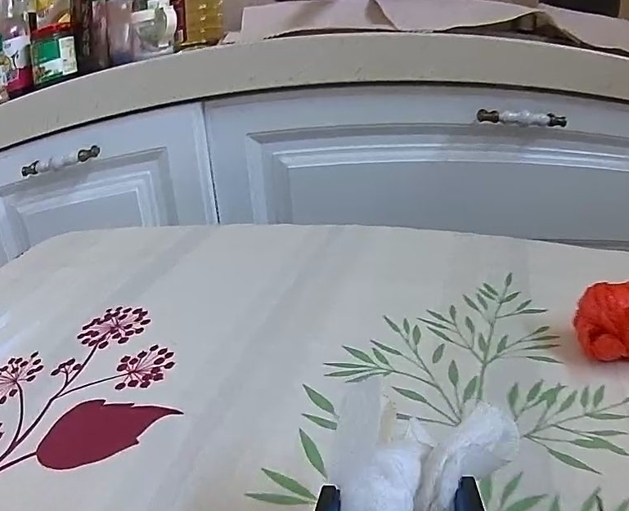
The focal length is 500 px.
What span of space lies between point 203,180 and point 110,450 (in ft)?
1.502

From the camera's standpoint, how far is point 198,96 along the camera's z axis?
59.0cm

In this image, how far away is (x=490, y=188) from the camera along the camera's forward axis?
0.641 m

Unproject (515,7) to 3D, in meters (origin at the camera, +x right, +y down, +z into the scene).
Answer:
(0.253, -0.360, 0.598)

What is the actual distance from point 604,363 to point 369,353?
0.138 meters

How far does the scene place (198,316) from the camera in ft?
1.109

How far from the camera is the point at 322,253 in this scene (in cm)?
41.1

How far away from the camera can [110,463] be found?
0.708 feet

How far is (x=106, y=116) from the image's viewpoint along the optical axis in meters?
0.597

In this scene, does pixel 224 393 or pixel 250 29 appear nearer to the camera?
pixel 224 393

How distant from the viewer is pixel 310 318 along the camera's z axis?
32.0 cm

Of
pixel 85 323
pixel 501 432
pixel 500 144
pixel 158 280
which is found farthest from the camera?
pixel 500 144

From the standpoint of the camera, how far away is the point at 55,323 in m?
0.359

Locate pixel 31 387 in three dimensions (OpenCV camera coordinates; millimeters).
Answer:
(-188, 72, 283)

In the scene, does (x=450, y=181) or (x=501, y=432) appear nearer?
(x=501, y=432)

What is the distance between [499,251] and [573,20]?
557 millimetres

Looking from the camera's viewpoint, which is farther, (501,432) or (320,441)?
(320,441)

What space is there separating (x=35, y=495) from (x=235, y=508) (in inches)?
4.29

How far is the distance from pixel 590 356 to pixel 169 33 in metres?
0.723

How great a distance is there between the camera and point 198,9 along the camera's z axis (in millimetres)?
833

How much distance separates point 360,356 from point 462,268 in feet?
0.446

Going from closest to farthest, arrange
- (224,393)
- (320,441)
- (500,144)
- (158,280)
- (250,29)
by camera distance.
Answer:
1. (320,441)
2. (224,393)
3. (158,280)
4. (500,144)
5. (250,29)

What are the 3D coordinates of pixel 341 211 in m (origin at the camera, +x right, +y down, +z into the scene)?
(0.034, -0.059, 0.662)
